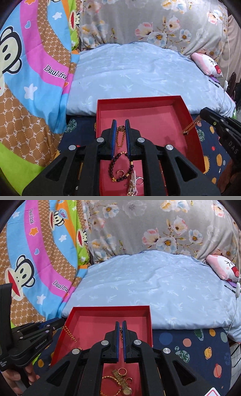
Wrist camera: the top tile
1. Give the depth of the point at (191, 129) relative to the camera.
approx. 18.6 cm
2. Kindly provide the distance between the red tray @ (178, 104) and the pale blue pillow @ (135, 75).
approx. 23.1 cm
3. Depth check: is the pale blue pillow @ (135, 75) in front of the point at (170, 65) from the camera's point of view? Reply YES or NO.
YES
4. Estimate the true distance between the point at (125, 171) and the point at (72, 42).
approx. 81.1 cm
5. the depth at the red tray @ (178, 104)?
approx. 25.2 cm
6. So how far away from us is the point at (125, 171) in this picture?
approx. 15.6 cm
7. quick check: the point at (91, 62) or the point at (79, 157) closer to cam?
the point at (79, 157)
